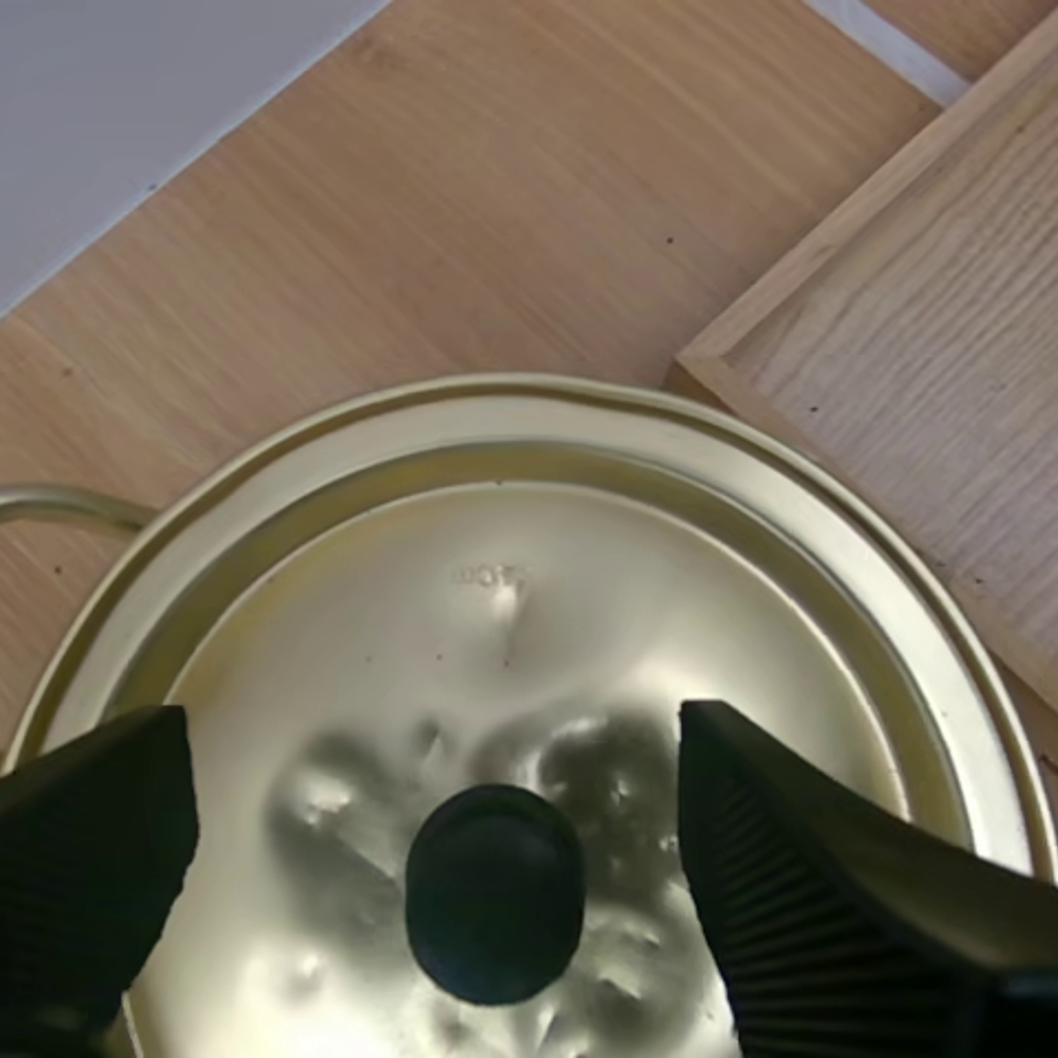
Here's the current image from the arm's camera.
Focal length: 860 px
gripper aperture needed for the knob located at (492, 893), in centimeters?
2.3 cm
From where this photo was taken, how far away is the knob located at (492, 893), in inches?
4.3 in
